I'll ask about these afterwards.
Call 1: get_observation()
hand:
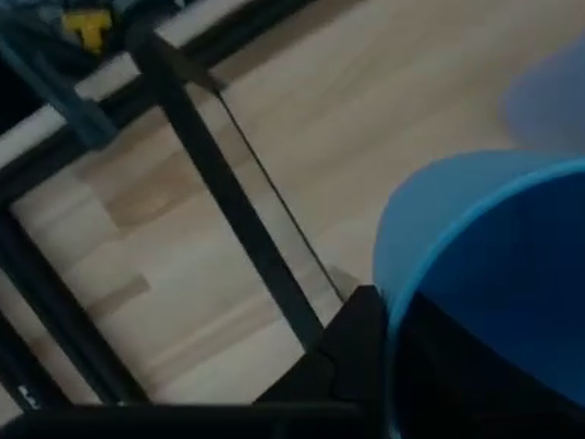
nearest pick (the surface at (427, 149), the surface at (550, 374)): The surface at (550, 374)
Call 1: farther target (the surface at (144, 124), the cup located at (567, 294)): The surface at (144, 124)
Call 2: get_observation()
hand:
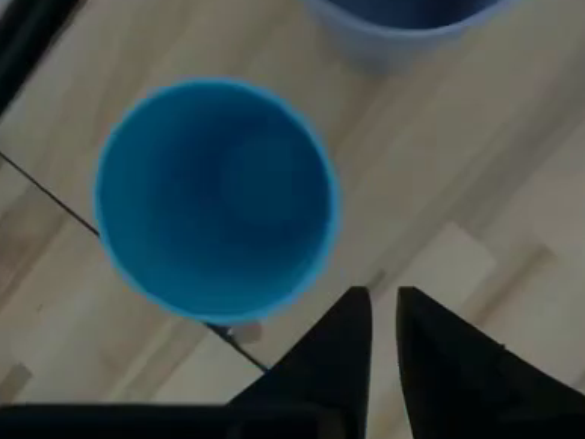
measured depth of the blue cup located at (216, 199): 254 mm
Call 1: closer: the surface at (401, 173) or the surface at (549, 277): The surface at (549, 277)
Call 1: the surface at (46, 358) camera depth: 400 mm
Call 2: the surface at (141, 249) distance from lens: 176 mm
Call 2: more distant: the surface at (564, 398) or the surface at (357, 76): The surface at (357, 76)
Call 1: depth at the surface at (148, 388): 396 mm
